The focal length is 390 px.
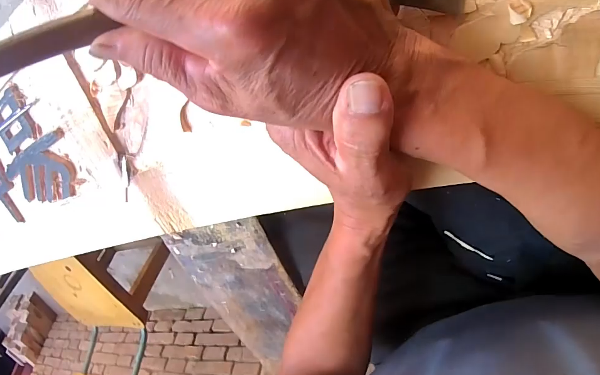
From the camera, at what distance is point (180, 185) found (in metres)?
0.357

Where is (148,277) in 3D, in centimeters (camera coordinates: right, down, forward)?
(-45.5, 24.7, 105.9)

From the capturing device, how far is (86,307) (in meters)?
1.072

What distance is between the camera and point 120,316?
3.377 ft

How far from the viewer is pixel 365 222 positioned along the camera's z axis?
0.808ft

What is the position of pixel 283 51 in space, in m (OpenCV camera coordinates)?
(-0.007, -0.047, 0.129)

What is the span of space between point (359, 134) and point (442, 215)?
24.1cm

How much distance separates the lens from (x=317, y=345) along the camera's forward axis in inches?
12.85

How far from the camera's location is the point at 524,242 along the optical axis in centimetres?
30.7

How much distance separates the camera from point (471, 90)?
0.569ft

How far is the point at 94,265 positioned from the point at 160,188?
2.458ft

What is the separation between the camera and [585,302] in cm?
22.4

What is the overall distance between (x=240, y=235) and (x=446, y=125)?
31.2 centimetres

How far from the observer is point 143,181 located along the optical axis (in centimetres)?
36.2

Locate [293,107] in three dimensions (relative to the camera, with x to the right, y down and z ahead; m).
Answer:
(-0.003, -0.032, 0.155)
